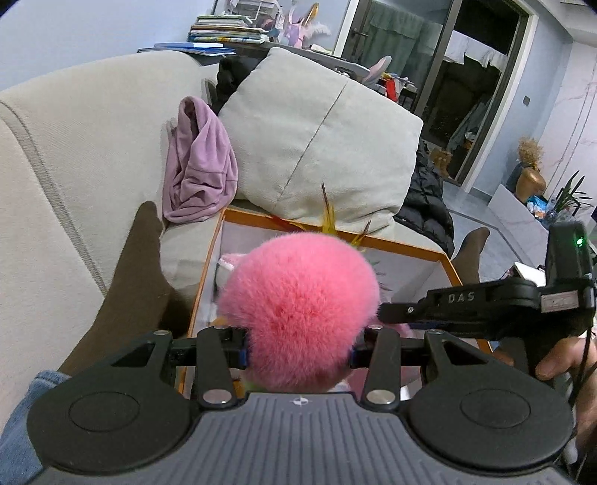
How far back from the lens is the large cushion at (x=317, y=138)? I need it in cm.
50.2 centimetres.
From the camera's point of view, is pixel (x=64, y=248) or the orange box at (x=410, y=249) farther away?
The orange box at (x=410, y=249).
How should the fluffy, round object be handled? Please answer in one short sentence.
Hold it gently to avoid crushing or pulling out its soft fibres.
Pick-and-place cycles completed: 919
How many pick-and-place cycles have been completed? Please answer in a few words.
919 cycles
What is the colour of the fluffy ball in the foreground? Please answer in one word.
Pink
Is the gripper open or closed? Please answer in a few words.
Partly open
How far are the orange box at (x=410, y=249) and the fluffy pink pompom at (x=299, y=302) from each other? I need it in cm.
27.9 centimetres.
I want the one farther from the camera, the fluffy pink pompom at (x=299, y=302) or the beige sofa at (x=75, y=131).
The beige sofa.
